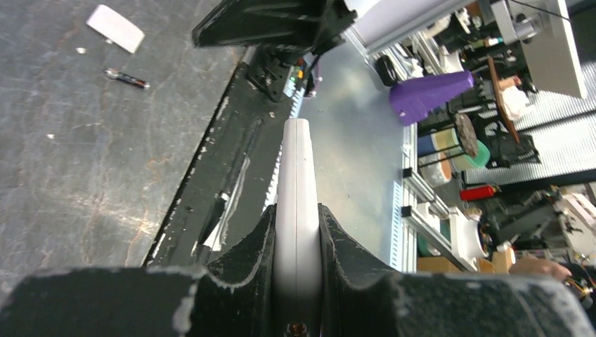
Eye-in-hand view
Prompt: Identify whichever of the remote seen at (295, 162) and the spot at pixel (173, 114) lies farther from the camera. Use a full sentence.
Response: Given the remote seen at (295, 162) and the spot at pixel (173, 114), the farther one from the lens is the spot at pixel (173, 114).

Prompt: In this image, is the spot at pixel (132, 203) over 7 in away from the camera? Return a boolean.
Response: True

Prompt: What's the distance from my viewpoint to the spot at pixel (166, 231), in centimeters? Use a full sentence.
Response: In this image, the depth of the spot at pixel (166, 231) is roughly 32.6 cm.

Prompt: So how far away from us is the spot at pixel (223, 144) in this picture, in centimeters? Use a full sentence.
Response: The spot at pixel (223, 144) sits 40.8 cm from the camera.

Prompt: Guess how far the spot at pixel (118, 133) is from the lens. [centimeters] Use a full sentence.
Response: The distance from the camera to the spot at pixel (118, 133) is 31.3 cm.

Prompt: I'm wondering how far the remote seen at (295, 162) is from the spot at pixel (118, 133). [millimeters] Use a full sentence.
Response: As the crow flies, the spot at pixel (118, 133) to the remote seen at (295, 162) is 254 mm.

